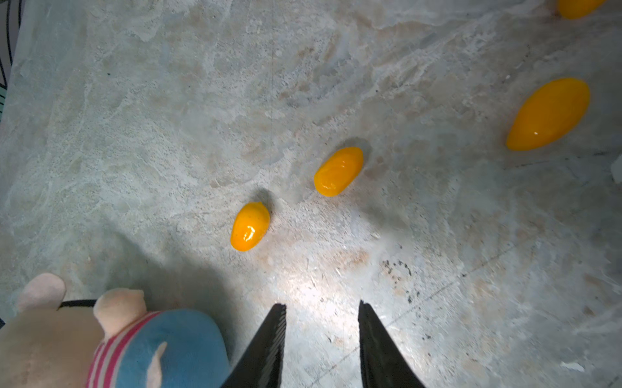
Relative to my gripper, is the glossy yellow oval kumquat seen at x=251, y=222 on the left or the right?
left

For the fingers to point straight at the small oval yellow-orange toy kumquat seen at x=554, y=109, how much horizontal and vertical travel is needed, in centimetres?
right 12.3 / up 7.3

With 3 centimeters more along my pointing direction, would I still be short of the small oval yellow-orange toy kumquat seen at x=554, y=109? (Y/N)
Y

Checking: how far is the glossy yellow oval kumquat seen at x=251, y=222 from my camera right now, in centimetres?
15.8

